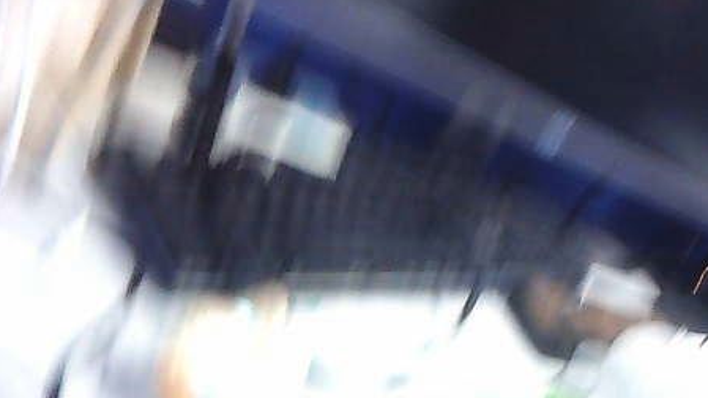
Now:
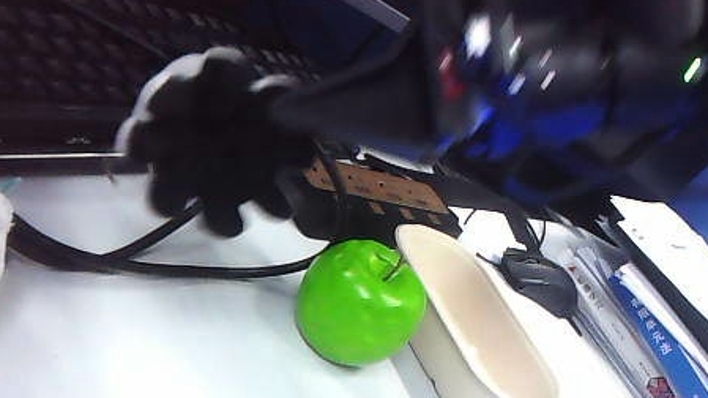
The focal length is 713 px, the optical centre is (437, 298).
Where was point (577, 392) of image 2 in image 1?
out of view
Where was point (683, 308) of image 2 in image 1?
out of view
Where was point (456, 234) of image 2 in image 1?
hidden
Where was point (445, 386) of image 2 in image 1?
out of view
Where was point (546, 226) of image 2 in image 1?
out of view
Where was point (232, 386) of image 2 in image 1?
out of view
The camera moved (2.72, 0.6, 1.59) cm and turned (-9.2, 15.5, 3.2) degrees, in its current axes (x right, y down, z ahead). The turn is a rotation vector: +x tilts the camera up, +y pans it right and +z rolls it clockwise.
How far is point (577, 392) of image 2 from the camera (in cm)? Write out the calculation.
In image 1: out of view, so can't triangulate
Estimated depth ≈ 70.1 cm
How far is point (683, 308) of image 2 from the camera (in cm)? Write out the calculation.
In image 1: out of view, so can't triangulate
Estimated depth ≈ 79.1 cm
